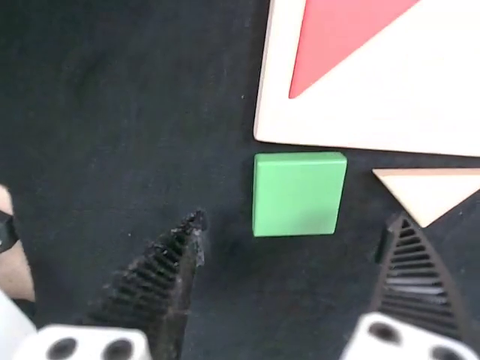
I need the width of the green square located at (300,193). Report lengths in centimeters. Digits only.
3.8
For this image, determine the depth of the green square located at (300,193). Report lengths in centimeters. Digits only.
14.3
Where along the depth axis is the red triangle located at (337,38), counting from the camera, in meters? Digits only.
0.119
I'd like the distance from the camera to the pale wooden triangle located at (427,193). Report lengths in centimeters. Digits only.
15.3
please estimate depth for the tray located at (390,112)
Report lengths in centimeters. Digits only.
13.5
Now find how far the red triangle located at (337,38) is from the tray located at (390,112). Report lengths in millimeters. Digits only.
38
